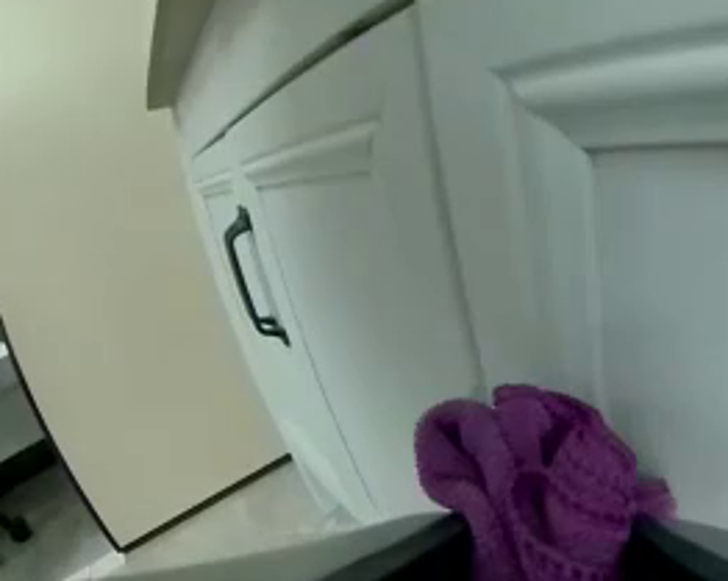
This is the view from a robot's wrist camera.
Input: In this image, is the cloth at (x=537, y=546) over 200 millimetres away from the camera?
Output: No.
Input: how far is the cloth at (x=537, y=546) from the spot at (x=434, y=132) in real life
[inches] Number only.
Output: 4.4
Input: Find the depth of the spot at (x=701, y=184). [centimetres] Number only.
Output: 5.8
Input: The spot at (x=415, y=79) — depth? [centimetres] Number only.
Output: 12.2
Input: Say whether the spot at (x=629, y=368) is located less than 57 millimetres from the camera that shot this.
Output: No.
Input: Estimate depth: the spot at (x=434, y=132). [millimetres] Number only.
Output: 122
